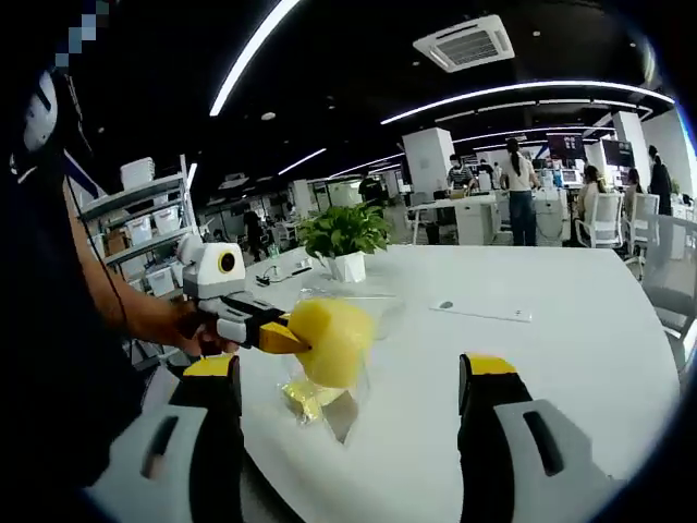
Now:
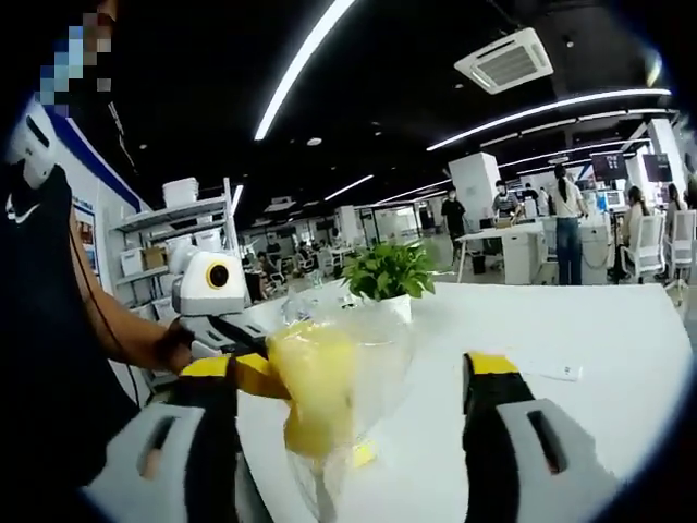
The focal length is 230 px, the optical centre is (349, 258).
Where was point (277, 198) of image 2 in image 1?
[230, 175]
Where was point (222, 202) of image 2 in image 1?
[179, 179]
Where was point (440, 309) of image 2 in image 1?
[394, 268]
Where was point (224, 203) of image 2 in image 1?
[181, 180]
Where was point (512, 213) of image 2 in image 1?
[465, 185]
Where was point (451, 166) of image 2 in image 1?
[405, 140]
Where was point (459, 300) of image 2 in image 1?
[410, 259]
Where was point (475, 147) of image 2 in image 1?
[430, 122]
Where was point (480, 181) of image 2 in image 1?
[434, 155]
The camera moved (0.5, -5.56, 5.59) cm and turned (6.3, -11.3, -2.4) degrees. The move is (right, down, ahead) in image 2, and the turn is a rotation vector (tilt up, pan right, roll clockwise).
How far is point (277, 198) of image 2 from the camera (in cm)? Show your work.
In image 1: (230, 175)
Lens distortion: too large to triangulate
Depth by eye ≈ 538.4 cm
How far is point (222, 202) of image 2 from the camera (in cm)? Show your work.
In image 1: (179, 179)
Lens distortion: too large to triangulate
Depth by eye ≈ 207.3 cm
